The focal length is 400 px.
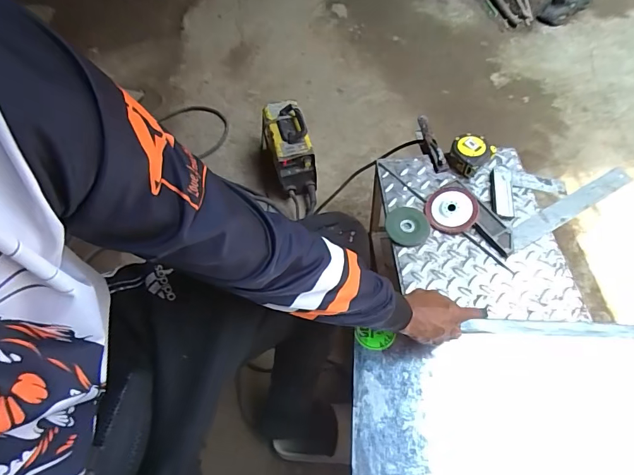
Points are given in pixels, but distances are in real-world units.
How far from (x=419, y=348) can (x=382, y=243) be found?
0.494 m

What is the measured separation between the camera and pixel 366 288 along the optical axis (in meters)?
0.522

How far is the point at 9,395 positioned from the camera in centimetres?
24.9

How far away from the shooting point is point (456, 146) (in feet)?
2.759

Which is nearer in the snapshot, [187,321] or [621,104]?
[187,321]

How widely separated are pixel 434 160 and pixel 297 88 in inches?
29.45

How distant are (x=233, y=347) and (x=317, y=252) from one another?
146mm

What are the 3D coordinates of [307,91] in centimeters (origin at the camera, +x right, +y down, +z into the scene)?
(-3.3, -53.0, 146.4)

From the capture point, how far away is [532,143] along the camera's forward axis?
129.3 centimetres

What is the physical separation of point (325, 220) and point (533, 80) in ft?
4.118

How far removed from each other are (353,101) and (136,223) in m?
1.260

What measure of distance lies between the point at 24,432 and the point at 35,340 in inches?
3.56

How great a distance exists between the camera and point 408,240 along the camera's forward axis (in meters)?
0.768

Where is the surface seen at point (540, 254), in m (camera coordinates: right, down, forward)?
(0.410, 0.031, 0.739)

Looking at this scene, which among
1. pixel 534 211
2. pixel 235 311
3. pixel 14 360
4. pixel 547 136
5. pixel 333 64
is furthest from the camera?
pixel 333 64

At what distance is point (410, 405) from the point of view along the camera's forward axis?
0.617 metres

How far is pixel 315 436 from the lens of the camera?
32.67 inches

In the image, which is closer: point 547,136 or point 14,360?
point 14,360

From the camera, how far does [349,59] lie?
1498mm

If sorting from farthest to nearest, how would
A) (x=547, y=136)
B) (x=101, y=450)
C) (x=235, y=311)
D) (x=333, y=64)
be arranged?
(x=333, y=64), (x=547, y=136), (x=235, y=311), (x=101, y=450)

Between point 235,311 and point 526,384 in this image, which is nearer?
point 235,311

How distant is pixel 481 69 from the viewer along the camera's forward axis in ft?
4.738

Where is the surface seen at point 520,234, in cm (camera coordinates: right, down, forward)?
(38.1, -0.5, 75.8)
